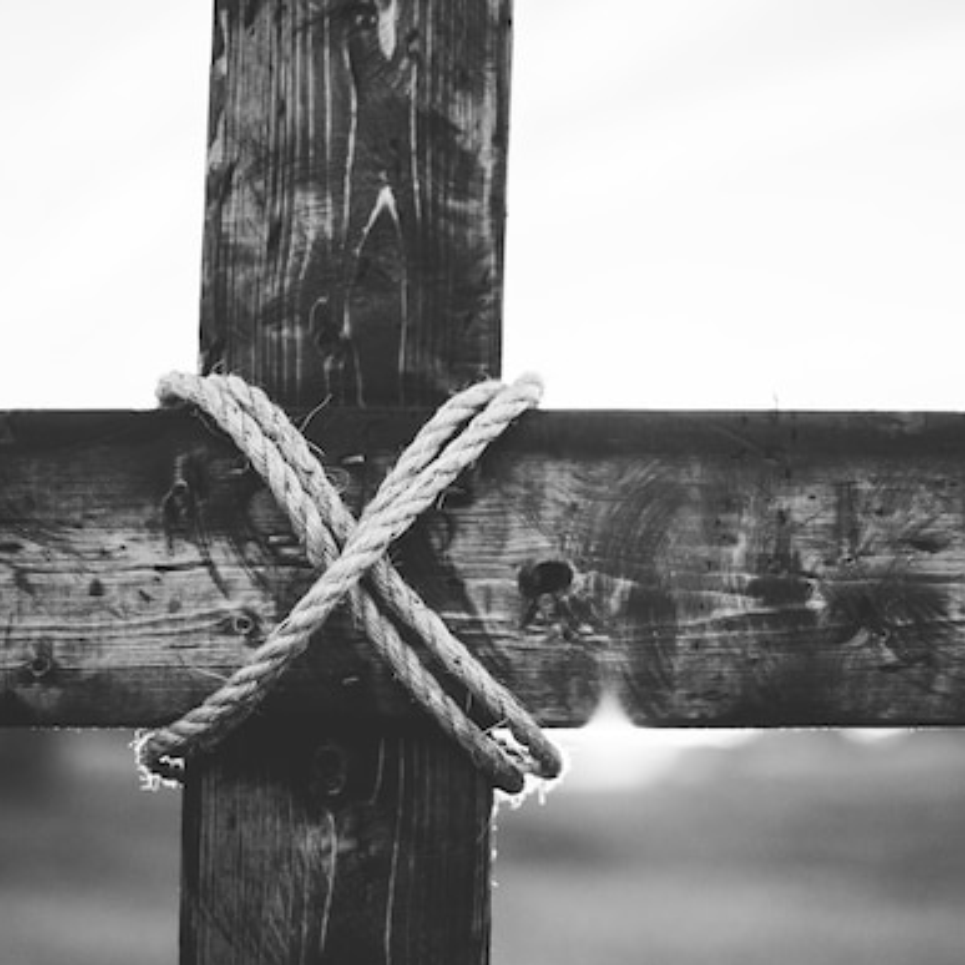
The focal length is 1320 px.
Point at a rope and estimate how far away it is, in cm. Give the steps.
Position in the image: (365, 574)
Endpoints: (240, 380), (494, 784)
Span in pixels = sqrt((494 - 240)^2 + (784 - 380)^2) = 477 px
Actual span ≈ 22.0 cm
Distance from the camera = focal length * actual span / span in pixels = 1320 * 22.0 / 477 = 60.9 cm
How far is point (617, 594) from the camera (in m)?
0.63
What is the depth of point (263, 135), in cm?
66.1
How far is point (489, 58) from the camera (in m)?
0.66
